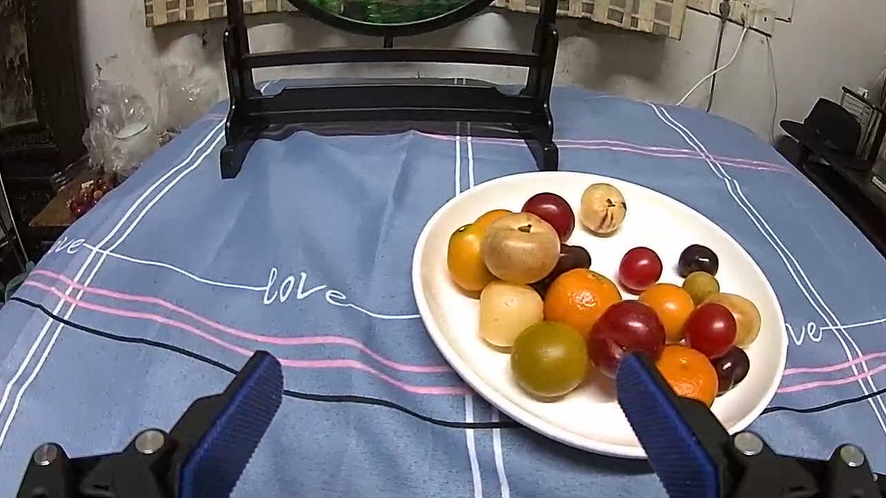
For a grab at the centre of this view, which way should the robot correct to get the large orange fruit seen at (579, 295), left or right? Right.
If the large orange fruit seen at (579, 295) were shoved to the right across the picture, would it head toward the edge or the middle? The edge.
